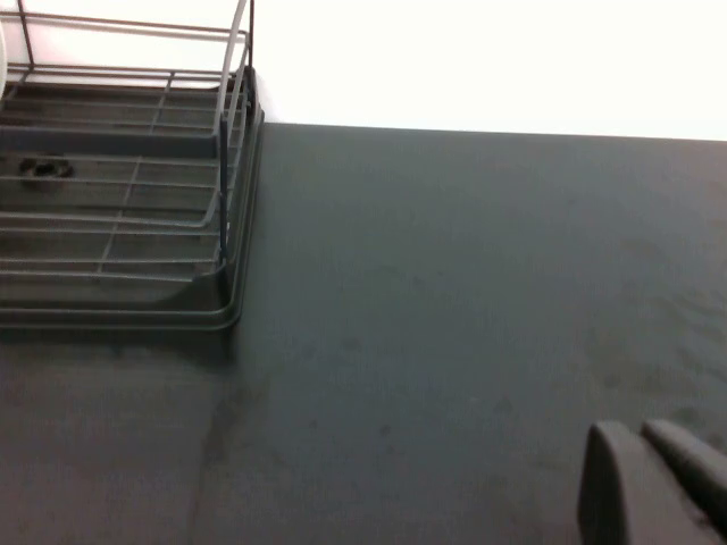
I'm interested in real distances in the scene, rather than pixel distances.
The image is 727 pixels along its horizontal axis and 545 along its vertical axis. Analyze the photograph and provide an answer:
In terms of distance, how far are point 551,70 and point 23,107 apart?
1.382 ft

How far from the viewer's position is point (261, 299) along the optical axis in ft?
1.350

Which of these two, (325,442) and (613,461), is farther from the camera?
(325,442)

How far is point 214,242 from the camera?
0.436m

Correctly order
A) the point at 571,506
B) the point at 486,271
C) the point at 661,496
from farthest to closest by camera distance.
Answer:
the point at 486,271 → the point at 571,506 → the point at 661,496

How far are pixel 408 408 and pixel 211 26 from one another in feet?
1.196

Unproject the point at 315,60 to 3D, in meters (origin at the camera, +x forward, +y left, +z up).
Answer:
(0.556, 0.037, 0.182)

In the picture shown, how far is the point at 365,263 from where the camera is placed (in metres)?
0.445

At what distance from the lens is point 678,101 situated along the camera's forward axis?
1.952 ft

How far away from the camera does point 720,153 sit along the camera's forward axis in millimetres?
604

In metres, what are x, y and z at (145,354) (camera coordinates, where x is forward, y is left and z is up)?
(0.372, 0.116, -0.036)

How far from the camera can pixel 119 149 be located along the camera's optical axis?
0.322 meters

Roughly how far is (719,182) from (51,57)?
0.554 metres

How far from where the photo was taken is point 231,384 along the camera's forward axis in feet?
1.187

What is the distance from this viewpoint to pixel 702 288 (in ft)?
1.509

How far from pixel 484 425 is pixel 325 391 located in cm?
8.5

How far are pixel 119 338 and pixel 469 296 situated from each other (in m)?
0.208

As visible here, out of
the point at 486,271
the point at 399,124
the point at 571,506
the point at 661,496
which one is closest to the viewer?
the point at 661,496

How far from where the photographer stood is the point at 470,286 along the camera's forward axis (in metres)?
0.439

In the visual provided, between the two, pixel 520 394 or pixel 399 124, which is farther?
pixel 399 124

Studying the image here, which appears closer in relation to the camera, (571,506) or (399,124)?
(571,506)

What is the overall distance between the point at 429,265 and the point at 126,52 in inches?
12.47

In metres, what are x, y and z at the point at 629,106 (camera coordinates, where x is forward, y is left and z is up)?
(0.595, -0.230, 0.155)
